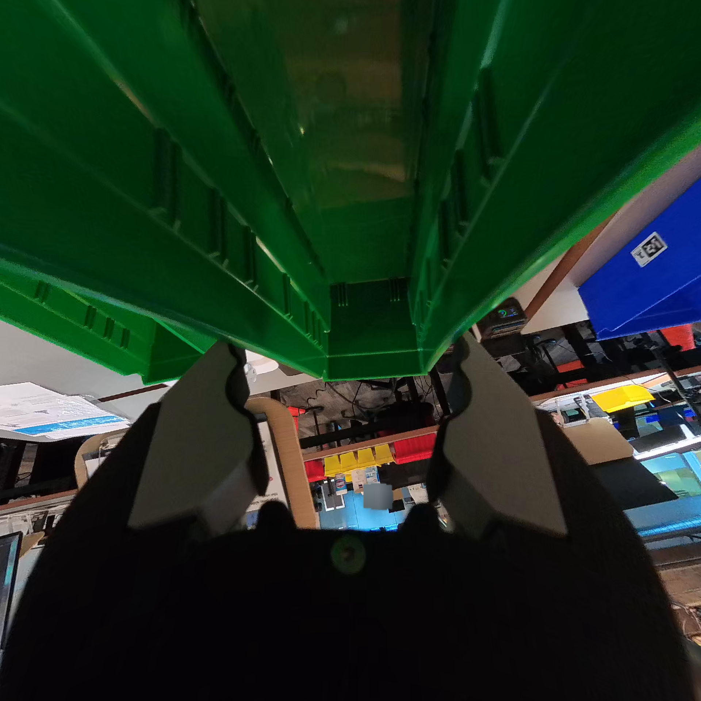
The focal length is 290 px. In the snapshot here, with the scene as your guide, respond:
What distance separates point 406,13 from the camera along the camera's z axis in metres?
0.106

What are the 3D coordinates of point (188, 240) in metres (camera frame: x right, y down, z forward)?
(-0.050, -0.034, 0.090)

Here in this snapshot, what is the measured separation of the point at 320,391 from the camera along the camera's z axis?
3.034 meters

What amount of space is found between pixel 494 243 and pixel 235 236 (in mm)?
94

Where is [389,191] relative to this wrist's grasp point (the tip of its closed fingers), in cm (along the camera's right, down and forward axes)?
(2.4, -8.1, 2.5)

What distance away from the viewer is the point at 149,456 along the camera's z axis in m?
0.070

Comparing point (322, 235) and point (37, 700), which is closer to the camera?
point (37, 700)

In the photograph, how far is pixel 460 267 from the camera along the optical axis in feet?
0.329

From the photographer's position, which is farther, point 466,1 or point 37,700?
point 466,1

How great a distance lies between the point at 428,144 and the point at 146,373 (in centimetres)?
38.6

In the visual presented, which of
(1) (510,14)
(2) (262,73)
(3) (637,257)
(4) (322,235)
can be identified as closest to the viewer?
(1) (510,14)

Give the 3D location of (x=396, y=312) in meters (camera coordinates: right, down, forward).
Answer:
(0.041, -0.034, 0.266)

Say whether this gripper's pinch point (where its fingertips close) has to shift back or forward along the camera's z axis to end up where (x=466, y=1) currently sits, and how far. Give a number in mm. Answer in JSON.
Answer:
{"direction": "back", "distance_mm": 77}

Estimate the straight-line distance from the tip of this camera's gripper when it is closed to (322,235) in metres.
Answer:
0.088

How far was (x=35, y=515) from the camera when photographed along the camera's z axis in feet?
7.087

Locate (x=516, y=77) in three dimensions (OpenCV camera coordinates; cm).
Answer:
(3.3, -5.4, 5.9)

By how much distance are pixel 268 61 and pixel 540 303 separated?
62.3 cm

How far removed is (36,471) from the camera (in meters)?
2.200

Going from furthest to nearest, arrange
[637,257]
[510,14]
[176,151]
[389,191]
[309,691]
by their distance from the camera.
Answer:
[637,257] > [389,191] > [176,151] > [510,14] > [309,691]

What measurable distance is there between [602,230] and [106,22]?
0.535 meters

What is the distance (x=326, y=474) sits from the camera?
1.713 metres

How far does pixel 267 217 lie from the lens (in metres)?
0.147

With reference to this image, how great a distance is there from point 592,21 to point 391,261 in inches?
7.82

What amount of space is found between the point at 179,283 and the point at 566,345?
3.822 m

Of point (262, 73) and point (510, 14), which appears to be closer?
point (510, 14)

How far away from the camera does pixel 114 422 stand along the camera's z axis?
28.88 inches

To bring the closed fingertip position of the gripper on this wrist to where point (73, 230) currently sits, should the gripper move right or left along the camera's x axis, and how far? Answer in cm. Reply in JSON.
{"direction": "left", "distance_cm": 5.3}
